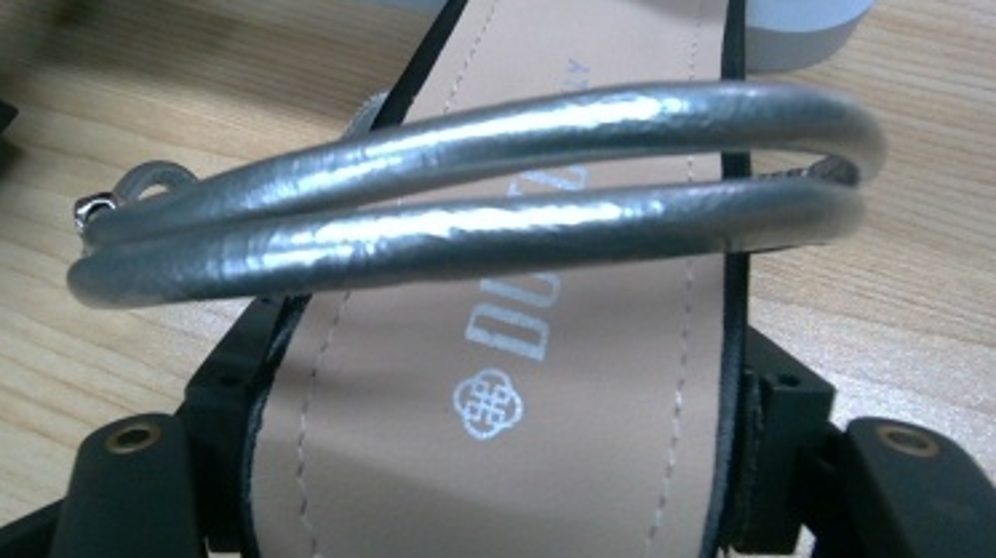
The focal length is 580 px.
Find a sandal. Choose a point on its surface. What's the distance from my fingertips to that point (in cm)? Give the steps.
Where the fingertips would meet: pixel (474, 323), depth ≈ 11.2 cm
Sandal: pixel (487, 457), depth ≈ 5.7 cm
Ahead = object depth - fingertip depth = 5.7 - 11.2 = -5.5 cm
Right of the fingertips ≈ -0.3 cm
Down from the fingertips ≈ 1.0 cm
Distance = sqrt(ahead^2 + right^2 + down^2) = sqrt((-5.5)^2 + (-0.3)^2 + 1.0^2) = 5.6 cm
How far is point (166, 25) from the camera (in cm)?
16.1
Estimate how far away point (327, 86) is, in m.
0.148
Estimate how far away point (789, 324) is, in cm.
11.5
